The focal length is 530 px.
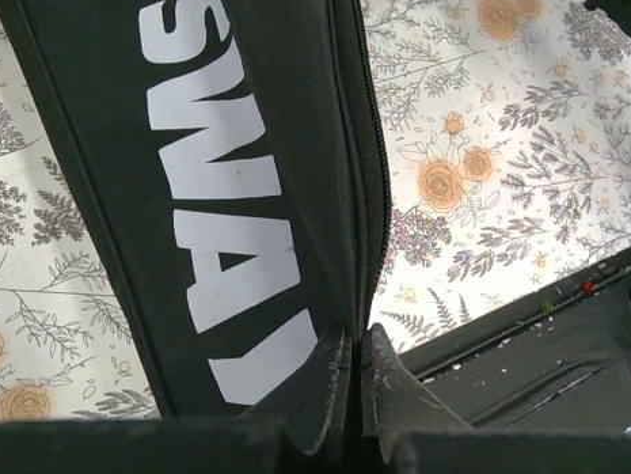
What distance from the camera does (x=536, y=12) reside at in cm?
47.7

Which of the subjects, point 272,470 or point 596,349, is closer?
point 272,470

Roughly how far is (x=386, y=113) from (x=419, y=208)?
0.078 meters

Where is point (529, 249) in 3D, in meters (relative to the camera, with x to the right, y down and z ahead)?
(0.180, 0.010, 0.429)

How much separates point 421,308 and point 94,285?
22.2 centimetres

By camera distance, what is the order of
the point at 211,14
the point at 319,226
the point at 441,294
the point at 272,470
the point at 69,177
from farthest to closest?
the point at 441,294, the point at 69,177, the point at 211,14, the point at 319,226, the point at 272,470

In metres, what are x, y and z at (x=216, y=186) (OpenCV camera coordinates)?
(-0.048, -0.024, 0.269)

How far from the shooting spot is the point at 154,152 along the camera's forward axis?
30.2 centimetres

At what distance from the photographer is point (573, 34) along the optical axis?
0.487m

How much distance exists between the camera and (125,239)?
0.316 meters

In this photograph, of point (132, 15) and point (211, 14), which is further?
point (132, 15)

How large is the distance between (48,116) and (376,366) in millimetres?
300

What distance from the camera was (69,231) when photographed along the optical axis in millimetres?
332

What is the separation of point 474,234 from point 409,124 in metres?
0.101

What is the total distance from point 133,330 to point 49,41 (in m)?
0.174

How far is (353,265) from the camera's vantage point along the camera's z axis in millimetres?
143

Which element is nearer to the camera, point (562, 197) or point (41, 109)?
point (41, 109)

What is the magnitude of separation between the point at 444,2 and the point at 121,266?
0.335 metres

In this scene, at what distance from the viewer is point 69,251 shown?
0.329 metres

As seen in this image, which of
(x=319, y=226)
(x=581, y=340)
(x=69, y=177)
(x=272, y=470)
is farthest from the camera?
(x=581, y=340)

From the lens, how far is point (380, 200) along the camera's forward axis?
14.7cm

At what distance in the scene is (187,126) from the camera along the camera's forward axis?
288 mm

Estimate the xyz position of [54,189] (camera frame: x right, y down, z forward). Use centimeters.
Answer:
(-15.6, -2.8, 33.4)
